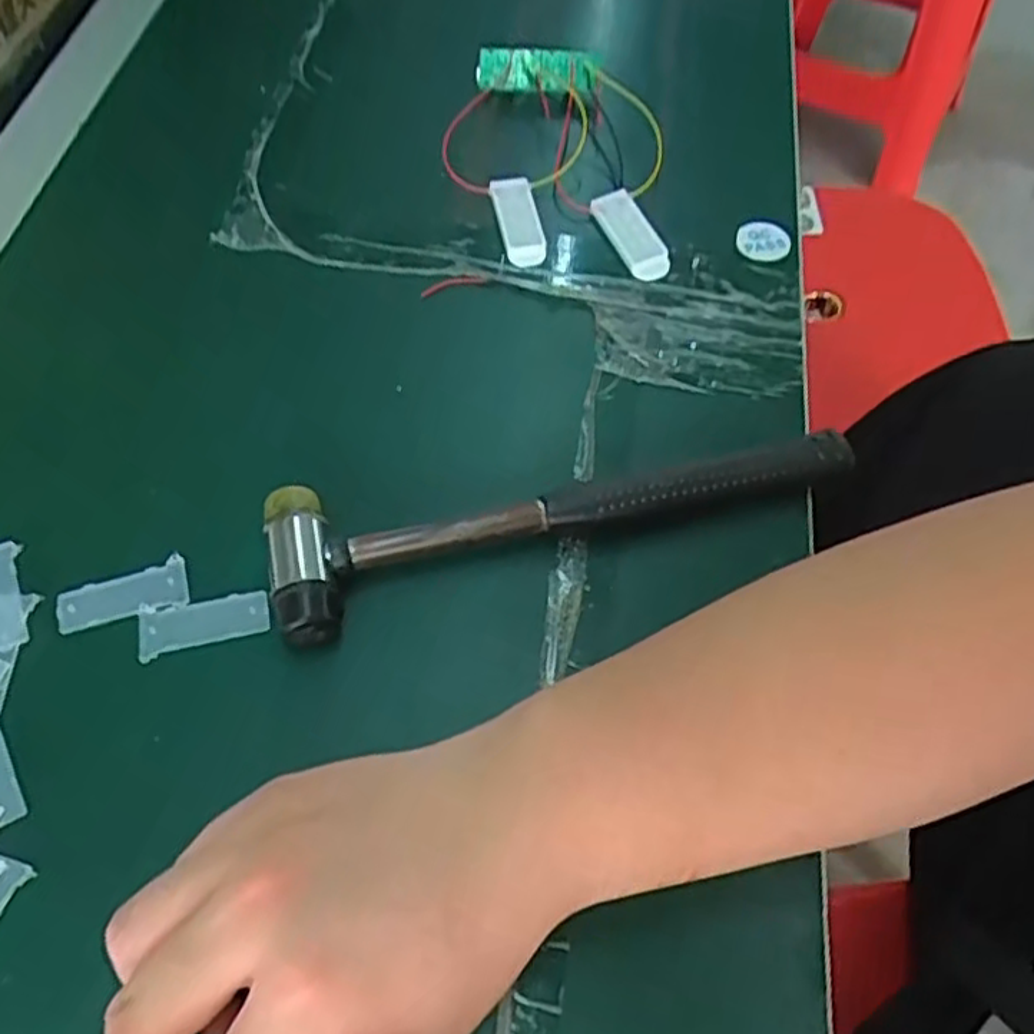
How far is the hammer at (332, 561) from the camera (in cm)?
34.2
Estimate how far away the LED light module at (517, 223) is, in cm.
43.3
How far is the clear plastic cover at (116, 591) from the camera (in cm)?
32.7
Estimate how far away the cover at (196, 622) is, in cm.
32.2
